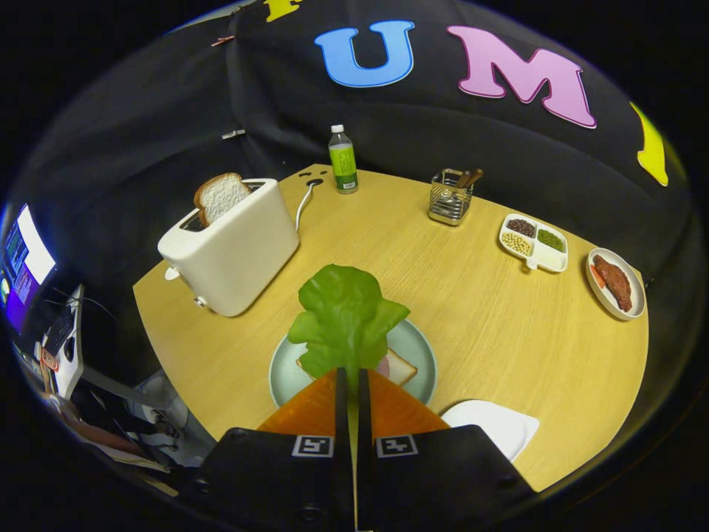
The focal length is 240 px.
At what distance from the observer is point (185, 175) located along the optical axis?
750mm

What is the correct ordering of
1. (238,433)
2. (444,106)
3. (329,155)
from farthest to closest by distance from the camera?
(329,155) → (444,106) → (238,433)

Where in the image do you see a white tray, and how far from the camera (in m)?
(497, 425), 0.186 m

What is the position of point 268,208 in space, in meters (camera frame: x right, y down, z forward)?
(-0.134, -0.103, 0.353)

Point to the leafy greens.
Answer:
(343, 317)

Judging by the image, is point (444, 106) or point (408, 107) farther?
point (408, 107)

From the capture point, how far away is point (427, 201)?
55.8 cm

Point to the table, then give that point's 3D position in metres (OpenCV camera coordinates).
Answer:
(504, 317), at (0.223, 0.085, 0.304)

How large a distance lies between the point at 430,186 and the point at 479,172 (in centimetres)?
29.9

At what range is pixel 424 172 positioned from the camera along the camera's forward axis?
642 millimetres

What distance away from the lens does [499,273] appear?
365 mm

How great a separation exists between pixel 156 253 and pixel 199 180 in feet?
1.298

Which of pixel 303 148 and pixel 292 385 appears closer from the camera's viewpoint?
pixel 292 385

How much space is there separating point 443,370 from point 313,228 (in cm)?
40.7

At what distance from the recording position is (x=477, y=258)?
39.9cm

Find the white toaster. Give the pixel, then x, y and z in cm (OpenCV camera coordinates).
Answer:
(231, 254), at (-17.3, -2.0, 31.0)

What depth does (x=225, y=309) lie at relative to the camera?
0.337 metres

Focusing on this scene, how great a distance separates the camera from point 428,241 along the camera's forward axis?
17.65 inches

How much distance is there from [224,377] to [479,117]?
78.6cm

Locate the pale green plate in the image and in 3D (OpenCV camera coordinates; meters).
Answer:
(419, 353), at (0.081, 0.124, 0.275)

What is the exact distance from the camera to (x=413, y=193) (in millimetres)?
589

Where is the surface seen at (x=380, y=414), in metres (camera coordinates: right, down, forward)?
(0.012, 0.077, 0.089)
